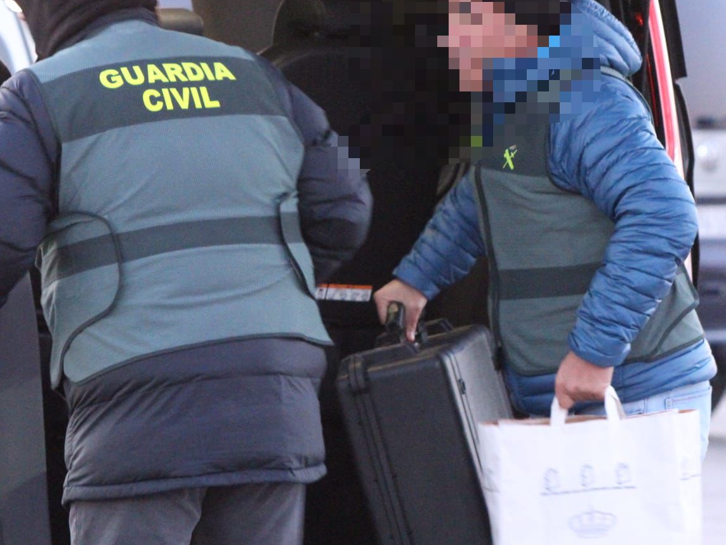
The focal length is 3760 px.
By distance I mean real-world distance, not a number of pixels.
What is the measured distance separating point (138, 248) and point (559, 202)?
1.02 meters

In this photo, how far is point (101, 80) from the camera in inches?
234

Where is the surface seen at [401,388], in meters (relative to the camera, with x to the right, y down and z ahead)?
(0.07, 0.21, 6.80)

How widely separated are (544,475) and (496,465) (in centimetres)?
9

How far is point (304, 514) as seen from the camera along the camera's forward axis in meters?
8.11

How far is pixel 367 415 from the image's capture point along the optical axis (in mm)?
6877

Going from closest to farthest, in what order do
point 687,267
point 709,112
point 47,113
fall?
point 47,113, point 687,267, point 709,112

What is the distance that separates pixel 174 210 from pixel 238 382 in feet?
0.95

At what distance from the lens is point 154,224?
5.91m

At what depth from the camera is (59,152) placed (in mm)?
5899

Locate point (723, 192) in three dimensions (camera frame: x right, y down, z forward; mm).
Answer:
(1872, -417, 19524)

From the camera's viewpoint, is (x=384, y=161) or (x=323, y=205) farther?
(x=384, y=161)

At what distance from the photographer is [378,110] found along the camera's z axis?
8.45m

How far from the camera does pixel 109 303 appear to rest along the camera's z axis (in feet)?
19.3

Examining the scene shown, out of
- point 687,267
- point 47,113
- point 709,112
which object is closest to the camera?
point 47,113

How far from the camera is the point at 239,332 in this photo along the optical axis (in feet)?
19.6

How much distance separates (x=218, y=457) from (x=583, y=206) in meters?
1.07

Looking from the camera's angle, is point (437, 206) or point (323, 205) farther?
point (437, 206)

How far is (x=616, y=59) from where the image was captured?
21.8 ft

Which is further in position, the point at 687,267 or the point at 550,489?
the point at 687,267

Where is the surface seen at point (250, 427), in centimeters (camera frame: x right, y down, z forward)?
(-18, 25, 593)

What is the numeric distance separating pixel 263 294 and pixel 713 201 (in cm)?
1363

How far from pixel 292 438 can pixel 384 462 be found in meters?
0.86
